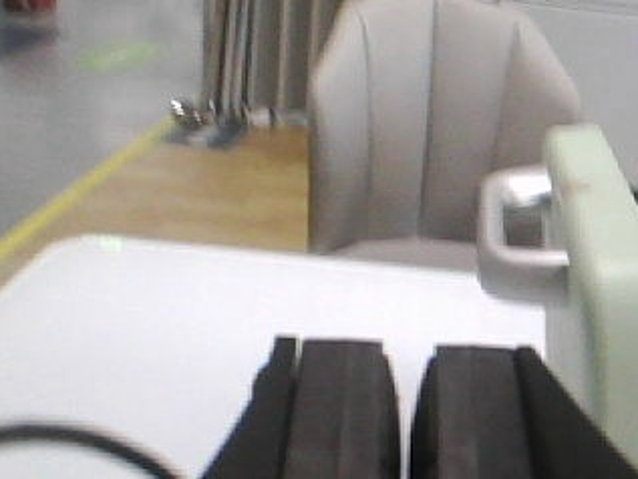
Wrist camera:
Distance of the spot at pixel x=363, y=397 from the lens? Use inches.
Roughly 4.0 inches from the viewpoint.
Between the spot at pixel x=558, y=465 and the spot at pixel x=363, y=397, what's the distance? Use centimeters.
I get 2.3 centimeters.
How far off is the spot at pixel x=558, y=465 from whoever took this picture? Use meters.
0.086 meters from the camera.
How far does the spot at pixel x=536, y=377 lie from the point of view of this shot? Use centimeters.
I'd say 10.1 centimeters.
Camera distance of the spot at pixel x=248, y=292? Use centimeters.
Close to 87.4 centimeters.
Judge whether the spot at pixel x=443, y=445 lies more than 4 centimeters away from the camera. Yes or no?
Yes.
